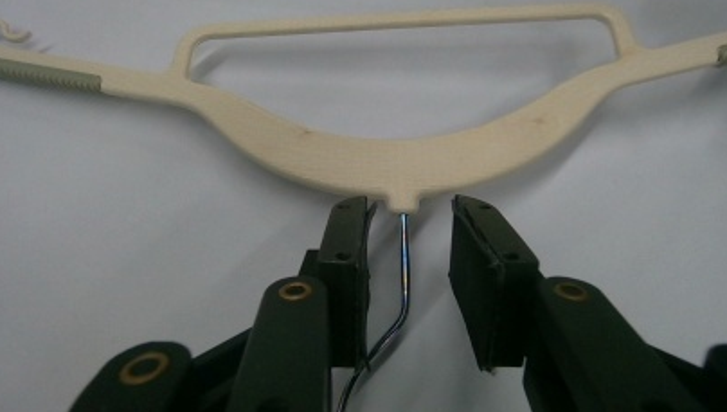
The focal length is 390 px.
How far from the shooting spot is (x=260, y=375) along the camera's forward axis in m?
0.051

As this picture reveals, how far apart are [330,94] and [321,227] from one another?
0.185 feet

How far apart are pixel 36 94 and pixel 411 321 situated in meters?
0.155

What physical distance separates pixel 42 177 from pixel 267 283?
3.36 inches

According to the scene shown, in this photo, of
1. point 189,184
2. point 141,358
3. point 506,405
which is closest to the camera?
point 141,358

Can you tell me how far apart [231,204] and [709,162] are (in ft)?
0.516

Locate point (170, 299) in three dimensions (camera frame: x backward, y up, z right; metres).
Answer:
(-0.111, -0.027, -0.055)

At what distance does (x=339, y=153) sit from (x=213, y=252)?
0.049 metres

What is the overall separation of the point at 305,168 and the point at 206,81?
69mm

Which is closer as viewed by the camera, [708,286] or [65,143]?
[708,286]

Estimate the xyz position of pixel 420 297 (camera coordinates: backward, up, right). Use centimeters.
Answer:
(-10.9, -2.6, 1.6)

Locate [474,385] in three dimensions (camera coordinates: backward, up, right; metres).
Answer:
(-0.100, -0.047, 0.029)

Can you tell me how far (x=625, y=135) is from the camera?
0.131 meters

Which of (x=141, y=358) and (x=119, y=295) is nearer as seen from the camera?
(x=141, y=358)

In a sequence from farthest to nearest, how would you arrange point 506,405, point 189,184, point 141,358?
point 189,184 > point 506,405 > point 141,358

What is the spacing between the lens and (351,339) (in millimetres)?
74

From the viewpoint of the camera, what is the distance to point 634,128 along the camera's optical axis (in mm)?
132

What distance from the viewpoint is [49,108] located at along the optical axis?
140mm

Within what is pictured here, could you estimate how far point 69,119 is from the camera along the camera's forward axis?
0.138 meters

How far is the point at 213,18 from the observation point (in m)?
0.158

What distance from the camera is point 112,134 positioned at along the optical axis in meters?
0.135

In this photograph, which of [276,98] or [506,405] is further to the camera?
[276,98]

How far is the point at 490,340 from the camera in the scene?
7.3cm
